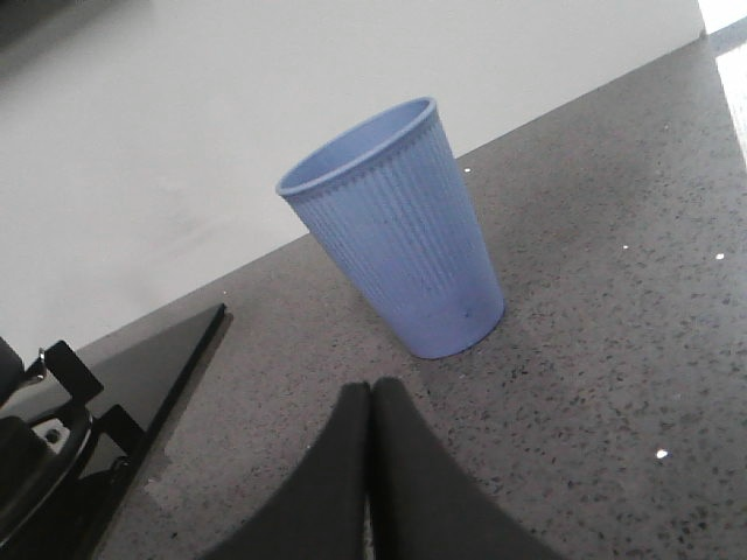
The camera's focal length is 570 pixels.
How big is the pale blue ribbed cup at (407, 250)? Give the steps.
True size ≈ 12.3 cm
Endpoints: (348, 130), (458, 352)
Size in the image = √((458 − 348)² + (352 − 130)²) = 248 px
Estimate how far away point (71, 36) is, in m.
0.514
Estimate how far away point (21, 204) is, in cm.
58.0
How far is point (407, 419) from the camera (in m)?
0.094
